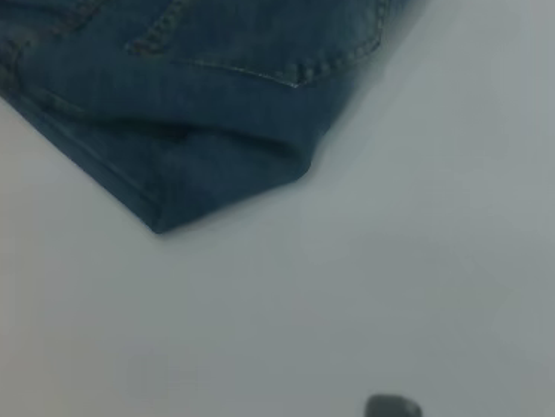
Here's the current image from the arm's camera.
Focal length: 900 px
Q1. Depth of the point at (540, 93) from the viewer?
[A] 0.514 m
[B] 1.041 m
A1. A

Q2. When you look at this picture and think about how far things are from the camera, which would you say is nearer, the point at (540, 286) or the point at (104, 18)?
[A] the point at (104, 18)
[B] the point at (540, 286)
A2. B

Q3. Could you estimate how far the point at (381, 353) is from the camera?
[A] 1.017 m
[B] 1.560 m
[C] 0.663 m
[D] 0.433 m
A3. D

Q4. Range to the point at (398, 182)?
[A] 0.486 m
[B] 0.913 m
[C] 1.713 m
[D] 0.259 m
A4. A

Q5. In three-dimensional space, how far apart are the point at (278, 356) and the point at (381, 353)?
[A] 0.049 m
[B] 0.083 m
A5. A

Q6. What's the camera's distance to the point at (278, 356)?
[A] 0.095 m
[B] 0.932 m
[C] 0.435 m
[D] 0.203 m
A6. C

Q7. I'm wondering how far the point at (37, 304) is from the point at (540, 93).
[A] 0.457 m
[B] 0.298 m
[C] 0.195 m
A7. B

